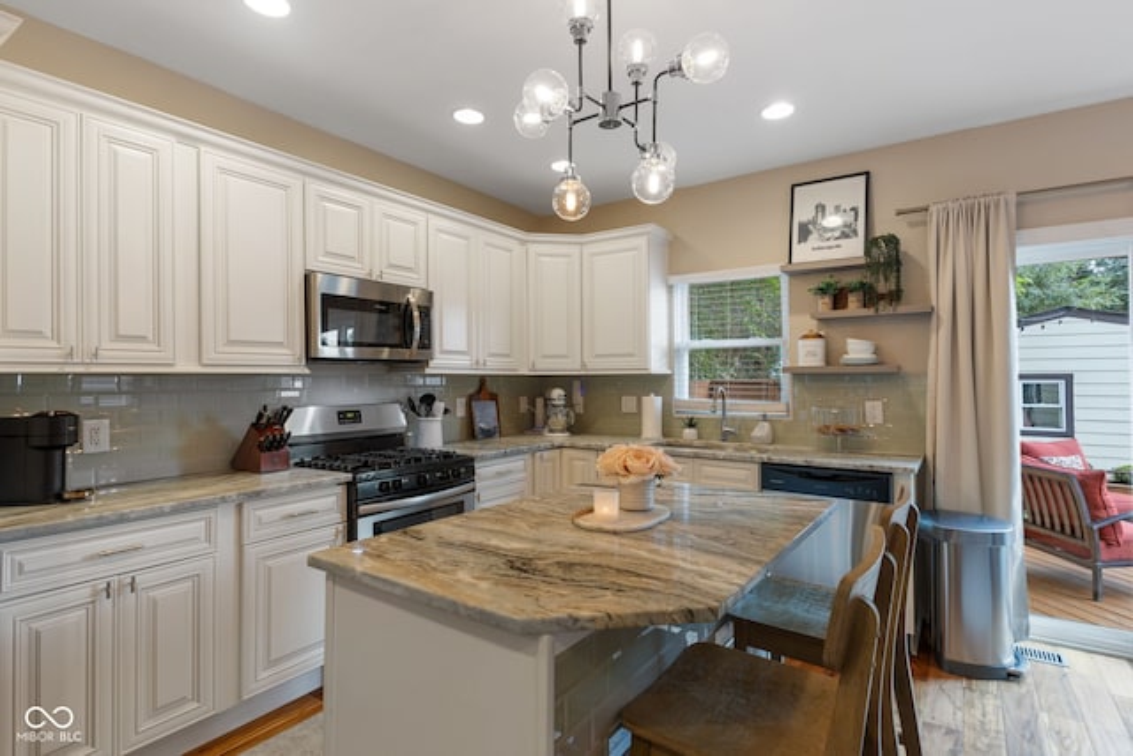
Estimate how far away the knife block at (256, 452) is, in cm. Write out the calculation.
Edge pixels: (231, 458), (290, 458)
True size: about 27.6 cm
Size in pixels = 290 - 231 = 59 px
Focal length: about 570 px
Distance = focal length * true size / size in pixels = 570 * 27.6 / 59 = 266.6 cm
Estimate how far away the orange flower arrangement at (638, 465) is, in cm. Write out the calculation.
Edge pixels: (596, 467), (678, 464)
True size: about 24.7 cm
Size in pixels = sqrt((678 - 596)^2 + (467 - 464)^2) = 82 px
Distance = focal length * true size / size in pixels = 570 * 24.7 / 82 = 171.7 cm
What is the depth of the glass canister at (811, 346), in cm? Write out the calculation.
Edge pixels: (812, 329), (812, 367)
True size: about 23.3 cm
Size in pixels = 367 - 329 = 38 px
Distance = focal length * true size / size in pixels = 570 * 23.3 / 38 = 349.5 cm
